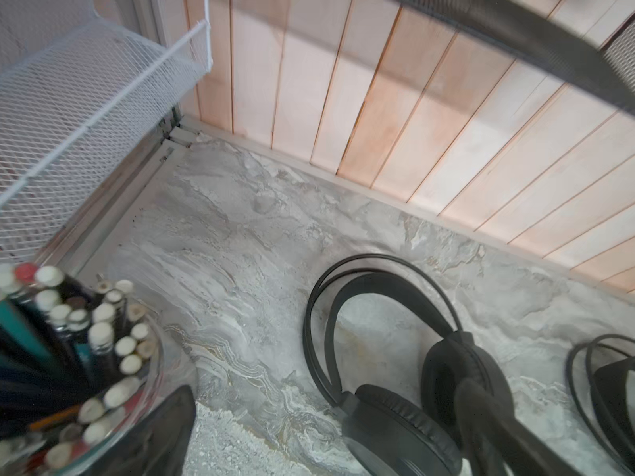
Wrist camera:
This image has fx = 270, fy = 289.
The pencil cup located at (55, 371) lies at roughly 14.0 cm from the camera.
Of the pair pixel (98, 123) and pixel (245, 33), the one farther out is pixel (245, 33).
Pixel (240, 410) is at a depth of 26.3 cm.
